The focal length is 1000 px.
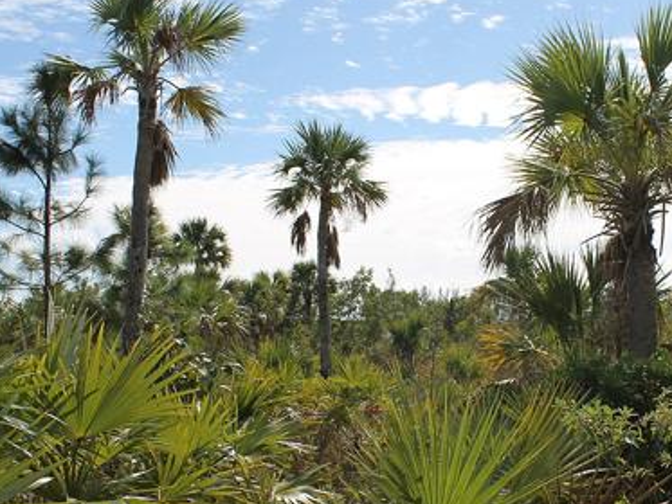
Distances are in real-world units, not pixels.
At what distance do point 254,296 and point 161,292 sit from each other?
386 inches

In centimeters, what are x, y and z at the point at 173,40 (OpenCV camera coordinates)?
(-266, -349, 1687)

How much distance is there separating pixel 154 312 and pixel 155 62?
1170 cm

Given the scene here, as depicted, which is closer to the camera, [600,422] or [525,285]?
[600,422]

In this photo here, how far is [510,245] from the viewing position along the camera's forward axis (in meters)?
12.9

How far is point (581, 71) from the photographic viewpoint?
38.7 feet

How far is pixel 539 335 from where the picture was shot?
14.0m

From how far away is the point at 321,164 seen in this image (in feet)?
95.0

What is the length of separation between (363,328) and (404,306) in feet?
11.1

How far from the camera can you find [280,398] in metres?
9.19

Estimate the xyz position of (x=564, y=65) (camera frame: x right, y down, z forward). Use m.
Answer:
(2.73, -2.23, 11.83)

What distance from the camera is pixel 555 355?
13664 millimetres

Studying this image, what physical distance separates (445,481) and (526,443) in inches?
32.7

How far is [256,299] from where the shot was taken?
38.4m

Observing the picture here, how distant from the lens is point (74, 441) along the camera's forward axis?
5.11 m

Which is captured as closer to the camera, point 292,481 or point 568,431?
point 568,431

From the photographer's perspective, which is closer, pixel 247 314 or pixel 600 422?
pixel 600 422

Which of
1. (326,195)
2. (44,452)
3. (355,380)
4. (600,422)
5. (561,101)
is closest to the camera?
(44,452)

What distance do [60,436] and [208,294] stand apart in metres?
24.0

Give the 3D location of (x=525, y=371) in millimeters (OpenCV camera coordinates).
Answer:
(2595, 1646, 13586)

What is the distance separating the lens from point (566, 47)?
11.9m

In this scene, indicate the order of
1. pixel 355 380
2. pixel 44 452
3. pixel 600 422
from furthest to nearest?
pixel 355 380
pixel 600 422
pixel 44 452

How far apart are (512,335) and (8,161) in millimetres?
15409
